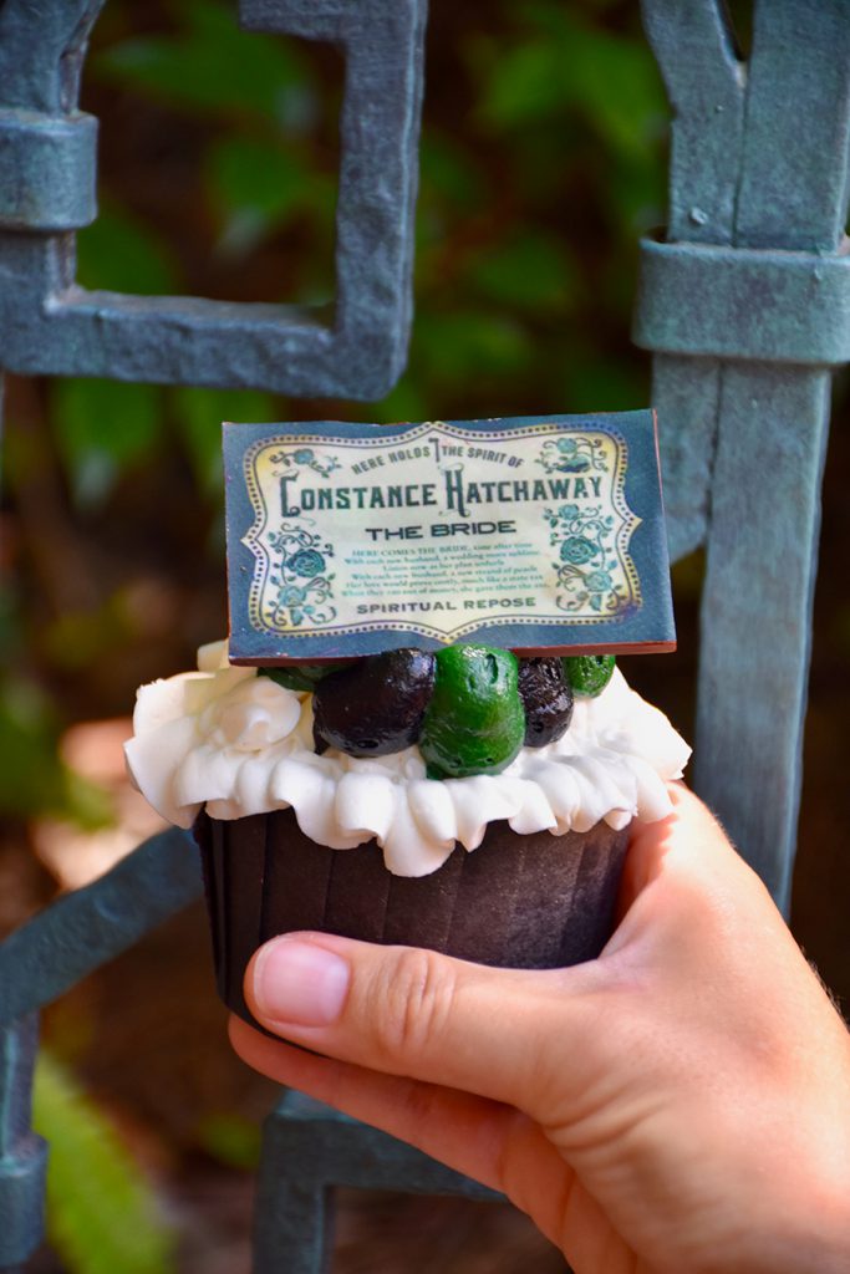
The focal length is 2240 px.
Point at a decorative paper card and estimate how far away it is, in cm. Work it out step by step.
Pixel: (446, 538)
Edge pixels: (228, 541), (665, 534)
Apparent size = sqrt((665 - 228)^2 + (541 - 534)^2) = 437 px
True size ≈ 7.0 cm
Distance = focal length * true size / apparent size = 2240 * 7.0 / 437 = 35.9 cm
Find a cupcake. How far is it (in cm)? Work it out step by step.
Pixel: (406, 799)
Edge pixels: (142, 791), (670, 806)
Apparent size = sqrt((670 - 142)^2 + (806 - 791)^2) = 528 px
True size ≈ 8.4 cm
Distance = focal length * true size / apparent size = 2240 * 8.4 / 528 = 35.6 cm
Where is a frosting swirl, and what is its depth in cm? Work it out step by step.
Pixel: (392, 791)
Edge pixels: (125, 749), (680, 776)
Apparent size = sqrt((680 - 125)^2 + (776 - 749)^2) = 556 px
True size ≈ 8.8 cm
Distance = focal length * true size / apparent size = 2240 * 8.8 / 556 = 35.5 cm
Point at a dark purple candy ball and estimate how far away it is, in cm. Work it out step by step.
Pixel: (544, 701)
Edge pixels: (541, 658), (544, 745)
Apparent size = sqrt((544 - 541)^2 + (745 - 658)^2) = 87 px
True size ≈ 1.4 cm
Distance = focal length * true size / apparent size = 2240 * 1.4 / 87 = 36.0 cm
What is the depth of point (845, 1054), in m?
0.367
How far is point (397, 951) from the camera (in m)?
0.356
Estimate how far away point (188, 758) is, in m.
0.360
